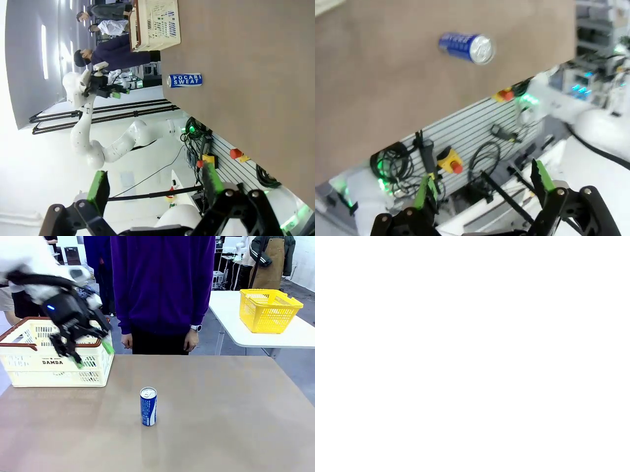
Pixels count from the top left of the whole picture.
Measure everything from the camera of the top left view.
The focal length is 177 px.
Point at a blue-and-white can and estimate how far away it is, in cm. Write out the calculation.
Location: (185, 80)
Edge pixels: (166, 81), (202, 78)
Apparent size = √((202 − 166)² + (81 − 78)²) = 36 px
Actual size ≈ 14.1 cm
Distance = focal length × actual size / apparent size = 177 × 14.1 / 36 = 69.3 cm
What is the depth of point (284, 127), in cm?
31.4
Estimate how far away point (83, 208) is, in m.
0.10
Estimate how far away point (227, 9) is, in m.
0.42
